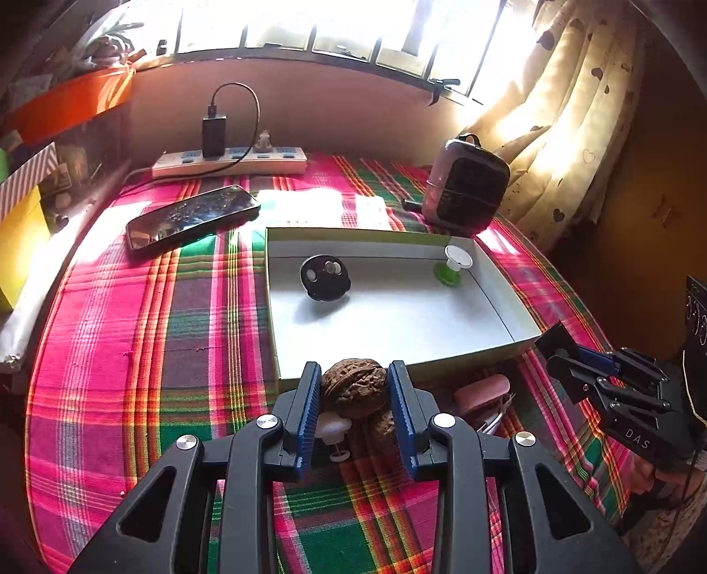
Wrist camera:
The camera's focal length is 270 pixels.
<question>Would you say the shallow white box at (507, 309) or the brown walnut at (353, 391) is farther from the camera?</question>
<answer>The shallow white box.</answer>
<question>Which is the more distant of the phone at (191, 216) and the power strip at (229, 161)?</question>
<answer>The power strip.</answer>
<question>Quick one: the spot at (583, 368) or the green-and-white spool at (450, 264), which is farther out from the camera?</question>
<answer>The green-and-white spool at (450, 264).</answer>
<question>Of the spot at (427, 363) and the spot at (479, 212), which lies nearer to the camera?</question>
<answer>The spot at (427, 363).</answer>
<question>How far apart, point to point, are the phone at (191, 216) and the power strip at (229, 161)? Give it in centimetres.</question>
<answer>14.8 cm.</answer>
<question>Camera-to-spot at (494, 424) range? Give it in centimetres.</question>
<answer>16.9 cm.</answer>
<question>does the spot at (327, 294) sit closer to the lens than the spot at (258, 353) does</question>
<answer>No.</answer>
